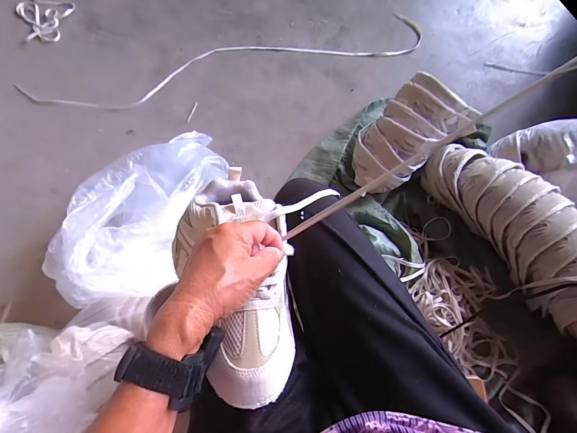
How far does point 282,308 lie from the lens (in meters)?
0.324

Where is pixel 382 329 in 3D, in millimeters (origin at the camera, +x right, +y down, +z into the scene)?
(94, 114, 301)

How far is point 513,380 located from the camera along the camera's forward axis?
624mm

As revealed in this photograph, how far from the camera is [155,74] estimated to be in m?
0.909

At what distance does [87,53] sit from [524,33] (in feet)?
4.495

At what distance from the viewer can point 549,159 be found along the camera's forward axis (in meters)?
0.629

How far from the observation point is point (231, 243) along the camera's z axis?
0.849 feet

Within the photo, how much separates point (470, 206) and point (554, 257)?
0.176 m

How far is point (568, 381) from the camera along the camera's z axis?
0.644 m

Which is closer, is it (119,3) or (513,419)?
(513,419)

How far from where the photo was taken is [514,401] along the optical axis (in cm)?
60.9

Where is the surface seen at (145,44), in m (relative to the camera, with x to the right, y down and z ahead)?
(-0.444, -0.535, 0.946)

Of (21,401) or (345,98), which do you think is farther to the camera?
(345,98)

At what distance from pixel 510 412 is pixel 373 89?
826mm

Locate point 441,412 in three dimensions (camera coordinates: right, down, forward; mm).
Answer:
(140, 179, 274)

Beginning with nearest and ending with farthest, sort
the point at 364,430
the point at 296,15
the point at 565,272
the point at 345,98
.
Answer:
the point at 364,430, the point at 565,272, the point at 345,98, the point at 296,15

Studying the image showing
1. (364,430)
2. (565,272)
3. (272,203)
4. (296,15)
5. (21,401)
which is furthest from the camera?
(296,15)

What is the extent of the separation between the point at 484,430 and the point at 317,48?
3.143 feet

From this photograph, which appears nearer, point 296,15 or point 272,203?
point 272,203

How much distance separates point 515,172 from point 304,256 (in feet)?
1.720

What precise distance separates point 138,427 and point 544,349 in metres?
0.816

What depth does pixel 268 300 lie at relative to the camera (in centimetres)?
31.1

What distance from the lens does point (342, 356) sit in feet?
1.029
